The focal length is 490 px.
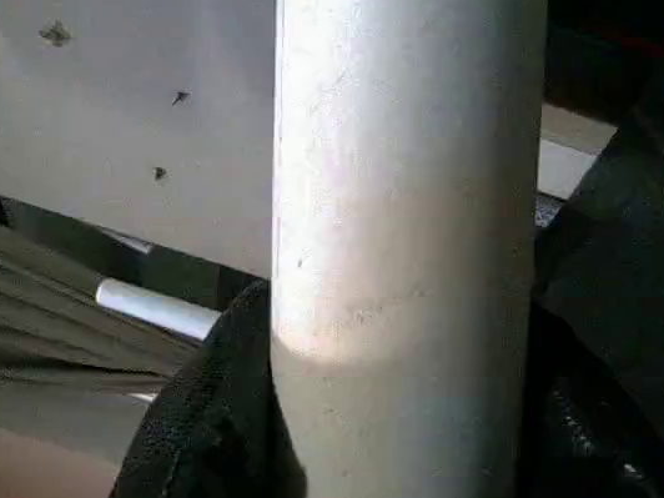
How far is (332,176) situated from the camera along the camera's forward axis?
64 millimetres

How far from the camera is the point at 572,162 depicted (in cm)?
46.8

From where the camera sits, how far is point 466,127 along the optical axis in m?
0.061

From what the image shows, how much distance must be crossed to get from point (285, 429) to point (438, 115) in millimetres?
48

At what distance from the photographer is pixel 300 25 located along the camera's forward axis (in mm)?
66

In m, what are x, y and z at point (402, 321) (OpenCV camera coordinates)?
(0.009, 0.009, 0.064)

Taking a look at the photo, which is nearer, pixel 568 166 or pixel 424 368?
pixel 424 368

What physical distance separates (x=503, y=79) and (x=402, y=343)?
1.41 inches

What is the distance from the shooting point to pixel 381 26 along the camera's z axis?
60mm

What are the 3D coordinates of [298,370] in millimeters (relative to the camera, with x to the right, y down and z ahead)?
(-5, 17, 70)

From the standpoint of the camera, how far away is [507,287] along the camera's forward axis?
67 mm

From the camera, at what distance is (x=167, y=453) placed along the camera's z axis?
0.198 feet

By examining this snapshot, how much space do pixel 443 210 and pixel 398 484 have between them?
0.038m

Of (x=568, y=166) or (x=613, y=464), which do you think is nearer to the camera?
(x=613, y=464)

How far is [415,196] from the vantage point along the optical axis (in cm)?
6.1

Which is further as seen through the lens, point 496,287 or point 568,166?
point 568,166

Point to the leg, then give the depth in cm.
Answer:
(405, 245), 6.2 cm

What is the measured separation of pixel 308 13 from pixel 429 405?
0.054 meters
